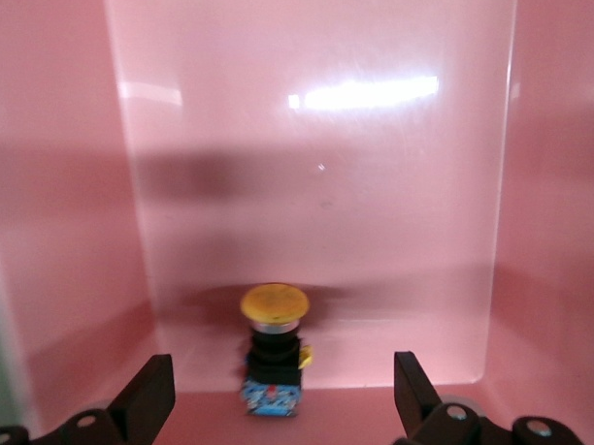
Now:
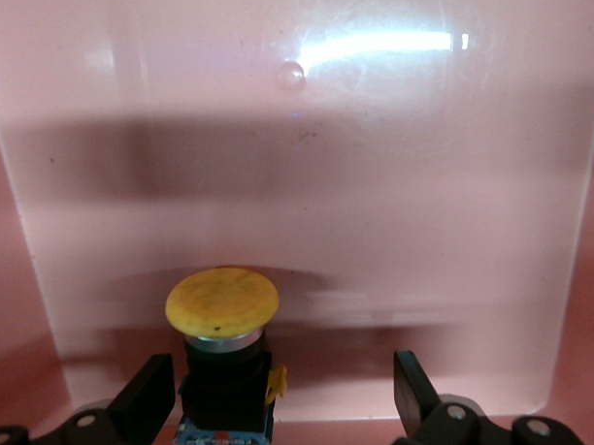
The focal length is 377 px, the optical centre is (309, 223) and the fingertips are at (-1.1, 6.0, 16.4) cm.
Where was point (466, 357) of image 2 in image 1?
[426, 342]
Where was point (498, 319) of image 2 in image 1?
[446, 316]
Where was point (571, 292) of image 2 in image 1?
[491, 297]
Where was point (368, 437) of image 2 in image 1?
[364, 400]
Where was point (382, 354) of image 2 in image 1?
[372, 341]
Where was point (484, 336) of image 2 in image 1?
[438, 328]
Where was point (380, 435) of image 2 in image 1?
[372, 398]
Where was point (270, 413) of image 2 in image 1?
[301, 377]
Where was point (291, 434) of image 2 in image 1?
[313, 395]
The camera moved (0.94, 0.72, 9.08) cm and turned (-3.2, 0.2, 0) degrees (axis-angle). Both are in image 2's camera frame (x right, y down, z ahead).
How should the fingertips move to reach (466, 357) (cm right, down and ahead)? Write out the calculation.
Match in image 1: (426, 342)
Lens distortion: small
Corrected for the turn = (426, 342) rotated by (3.2, -0.2, 0) degrees = (423, 319)
Shift in x = 423 - 466 = -43 px
Pixels from centre = 423 - 309 = 114 px
Depth = (focal length * move right - pixels from centre * move ahead) / shift = (377 * 0.94 - 114 * 9.08) / (-43) = (354.38 - 1035.12) / (-43) = -680.74 / (-43) = 15.8 cm
Right of the camera = (x - centre x) * depth / focal length = (466 - 309) * 15.8 / 377 = 6.6 cm
Down from the camera = (y - centre y) * depth / focal length = (357 - 223) * 15.8 / 377 = 5.6 cm
Offset = (right, down, depth) - fingertips = (6.6, 5.6, 15.8) - (-1.1, 6.0, 16.4) = (7.7, -0.4, -0.6) cm
Would closing now pinch that exact spot? no
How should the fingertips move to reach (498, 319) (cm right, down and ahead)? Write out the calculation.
Match in image 1: (446, 316)
Lens distortion: small
Corrected for the turn = (446, 316) rotated by (3.2, -0.2, 0) degrees = (443, 294)
Shift in x = 443 - 498 = -55 px
Pixels from centre = 443 - 309 = 134 px
Depth = (focal length * move right - pixels from centre * move ahead) / shift = (377 * 0.94 - 134 * 9.08) / (-55) = (354.38 - 1216.72) / (-55) = -862.34 / (-55) = 15.7 cm
Right of the camera = (x - centre x) * depth / focal length = (498 - 309) * 15.7 / 377 = 7.9 cm
Down from the camera = (y - centre y) * depth / focal length = (319 - 223) * 15.7 / 377 = 4.0 cm
Offset = (right, down, depth) - fingertips = (7.9, 4.0, 15.7) - (-1.1, 6.0, 16.4) = (9.0, -2.0, -0.7) cm
Would closing now pinch that exact spot? no
